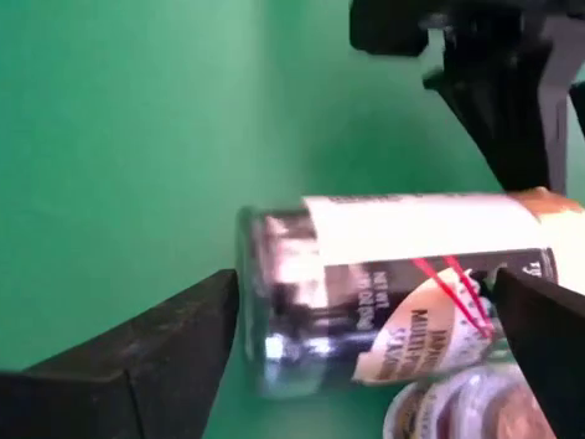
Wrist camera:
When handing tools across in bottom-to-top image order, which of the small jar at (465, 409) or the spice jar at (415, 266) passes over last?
the spice jar

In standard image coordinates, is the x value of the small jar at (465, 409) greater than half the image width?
yes

